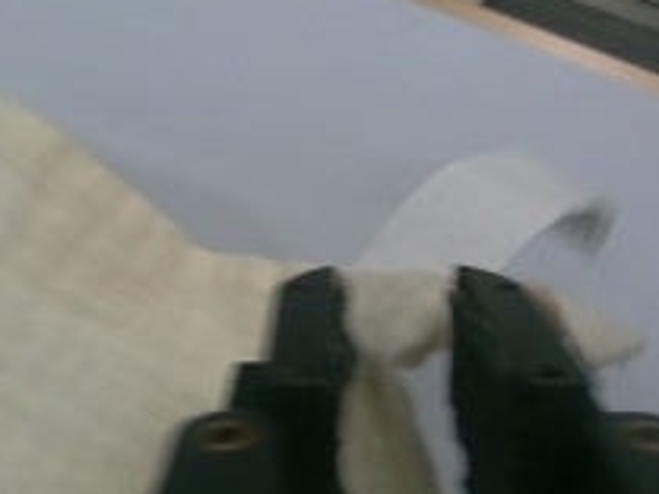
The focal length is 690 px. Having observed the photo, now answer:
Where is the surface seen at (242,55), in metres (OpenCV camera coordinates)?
(-0.034, -0.074, 0.272)

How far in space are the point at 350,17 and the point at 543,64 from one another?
0.270 feet

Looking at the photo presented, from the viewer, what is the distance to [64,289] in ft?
0.657

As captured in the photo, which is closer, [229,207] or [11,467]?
[11,467]

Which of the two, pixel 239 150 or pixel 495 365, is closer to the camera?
pixel 495 365

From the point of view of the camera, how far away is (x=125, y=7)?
0.922 feet

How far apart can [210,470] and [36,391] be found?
5.36 inches

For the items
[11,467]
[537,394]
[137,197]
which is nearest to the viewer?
[537,394]

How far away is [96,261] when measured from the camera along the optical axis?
0.681 ft

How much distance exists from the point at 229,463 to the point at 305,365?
0.059 feet

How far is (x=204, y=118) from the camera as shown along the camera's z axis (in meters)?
0.251

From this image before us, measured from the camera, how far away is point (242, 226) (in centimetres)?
22.5

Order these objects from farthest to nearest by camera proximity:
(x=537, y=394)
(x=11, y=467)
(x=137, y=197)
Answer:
(x=137, y=197) → (x=11, y=467) → (x=537, y=394)

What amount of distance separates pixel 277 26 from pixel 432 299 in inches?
7.61

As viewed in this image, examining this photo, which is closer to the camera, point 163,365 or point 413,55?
point 163,365

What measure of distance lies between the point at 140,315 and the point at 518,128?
0.156 m

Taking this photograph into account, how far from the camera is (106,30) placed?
27.2 cm

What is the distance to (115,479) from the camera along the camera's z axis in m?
0.172

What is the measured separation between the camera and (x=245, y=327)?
199 millimetres

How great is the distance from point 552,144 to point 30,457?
206mm

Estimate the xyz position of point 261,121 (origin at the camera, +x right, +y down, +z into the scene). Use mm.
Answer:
(-25, -45, 253)

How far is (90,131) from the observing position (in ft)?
0.795

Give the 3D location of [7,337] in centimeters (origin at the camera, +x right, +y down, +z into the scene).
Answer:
(-8.8, 2.5, 18.8)
